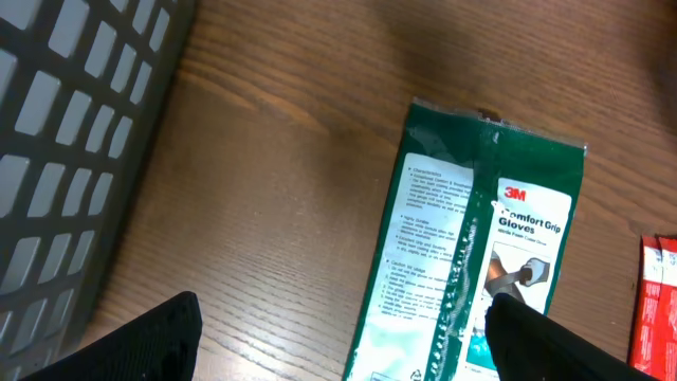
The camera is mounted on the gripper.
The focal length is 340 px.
- depth from camera for the point at (x=292, y=52)
Options: 269 mm | 454 mm | 1294 mm | 766 mm
- 269 mm
- depth from camera for the point at (x=273, y=214)
Options: 257 mm | 1016 mm | 511 mm | 129 mm
- 257 mm
- depth from camera for the point at (x=212, y=310)
Options: 250 mm | 478 mm
- 250 mm
- depth from camera for the point at (x=341, y=351)
Options: 249 mm | 654 mm | 403 mm | 1060 mm
- 249 mm
